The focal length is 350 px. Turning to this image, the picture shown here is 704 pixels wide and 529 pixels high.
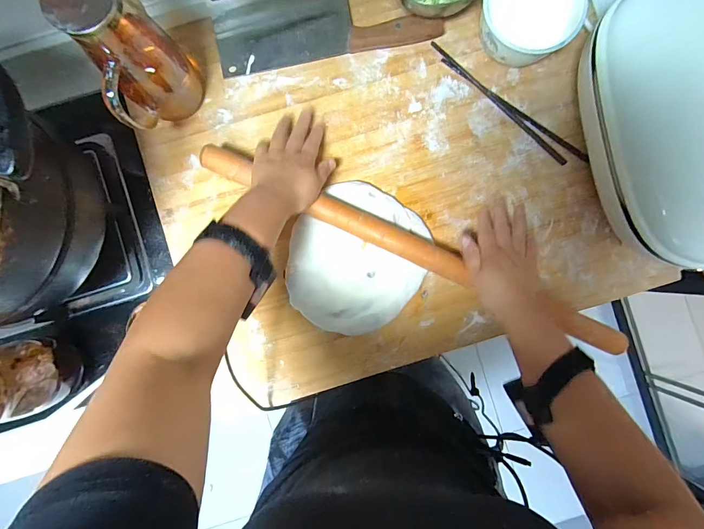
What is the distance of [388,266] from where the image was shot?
1.531 feet

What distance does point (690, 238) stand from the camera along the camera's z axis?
37.5cm

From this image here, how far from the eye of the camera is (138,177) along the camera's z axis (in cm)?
48.2

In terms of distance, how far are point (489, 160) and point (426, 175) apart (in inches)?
3.44

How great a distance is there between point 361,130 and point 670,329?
1469 mm

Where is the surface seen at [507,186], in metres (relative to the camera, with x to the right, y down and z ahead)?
(0.212, -0.107, 0.475)

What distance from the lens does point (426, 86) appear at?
475 mm

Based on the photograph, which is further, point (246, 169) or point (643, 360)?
point (643, 360)

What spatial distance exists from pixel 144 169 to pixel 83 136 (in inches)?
3.23

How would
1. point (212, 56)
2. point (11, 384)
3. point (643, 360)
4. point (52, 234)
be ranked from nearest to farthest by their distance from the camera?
point (52, 234)
point (11, 384)
point (212, 56)
point (643, 360)

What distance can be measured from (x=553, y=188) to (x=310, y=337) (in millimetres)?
388

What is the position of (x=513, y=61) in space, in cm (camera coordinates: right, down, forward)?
(20.5, -25.8, 44.2)

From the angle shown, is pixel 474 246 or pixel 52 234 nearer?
pixel 52 234

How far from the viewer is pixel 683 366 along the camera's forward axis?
1.29 m

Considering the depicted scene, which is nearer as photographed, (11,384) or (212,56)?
(11,384)

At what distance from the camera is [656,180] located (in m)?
0.39

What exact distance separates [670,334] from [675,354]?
0.281 feet

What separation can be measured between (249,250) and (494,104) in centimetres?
38.4

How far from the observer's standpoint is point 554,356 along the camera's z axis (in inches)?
13.91

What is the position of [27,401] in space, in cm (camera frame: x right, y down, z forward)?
(-36.9, 15.5, 39.5)

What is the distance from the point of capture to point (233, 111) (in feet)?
1.57

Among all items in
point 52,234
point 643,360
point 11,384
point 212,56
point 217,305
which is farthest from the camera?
point 643,360

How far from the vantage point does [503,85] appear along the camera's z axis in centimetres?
47.5
